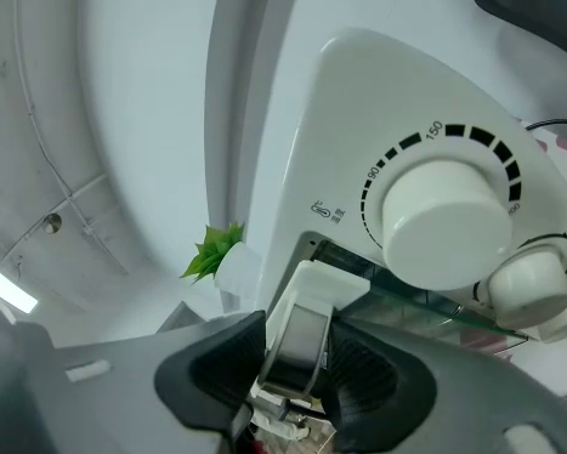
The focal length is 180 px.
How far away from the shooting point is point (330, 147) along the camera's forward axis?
46 mm

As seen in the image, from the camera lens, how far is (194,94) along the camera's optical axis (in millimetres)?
503

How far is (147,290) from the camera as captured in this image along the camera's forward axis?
2412 mm

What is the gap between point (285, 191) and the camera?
7.4 cm

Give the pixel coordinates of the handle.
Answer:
[301, 330]

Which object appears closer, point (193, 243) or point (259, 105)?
point (259, 105)

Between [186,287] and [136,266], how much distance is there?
2.825 feet

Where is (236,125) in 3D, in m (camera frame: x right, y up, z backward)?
(-0.198, 0.416, -0.690)

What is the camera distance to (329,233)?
0.073m

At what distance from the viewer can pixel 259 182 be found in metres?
0.834

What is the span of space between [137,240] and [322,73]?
2.982 meters

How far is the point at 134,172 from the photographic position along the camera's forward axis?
104.4 centimetres

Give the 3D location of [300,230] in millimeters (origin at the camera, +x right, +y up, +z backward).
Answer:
(7, -1, -75)

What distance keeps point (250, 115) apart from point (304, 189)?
0.714m

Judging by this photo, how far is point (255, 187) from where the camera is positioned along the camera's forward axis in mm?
863

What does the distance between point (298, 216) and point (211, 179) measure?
31.26 inches

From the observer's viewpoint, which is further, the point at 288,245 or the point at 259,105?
the point at 259,105

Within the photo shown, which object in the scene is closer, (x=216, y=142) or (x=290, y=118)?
(x=290, y=118)
